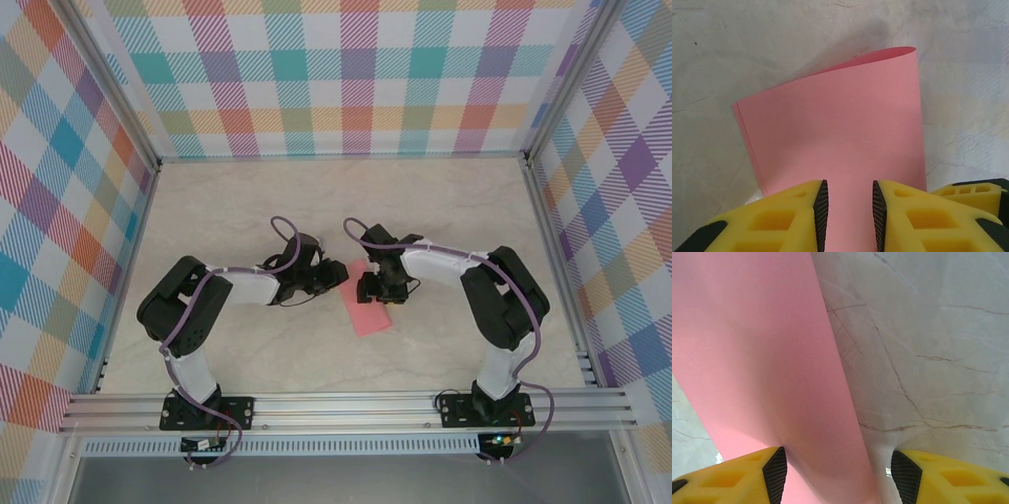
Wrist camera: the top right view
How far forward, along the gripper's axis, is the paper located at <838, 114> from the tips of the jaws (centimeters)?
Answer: 2.9 cm.
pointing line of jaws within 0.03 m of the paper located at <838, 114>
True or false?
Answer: True.
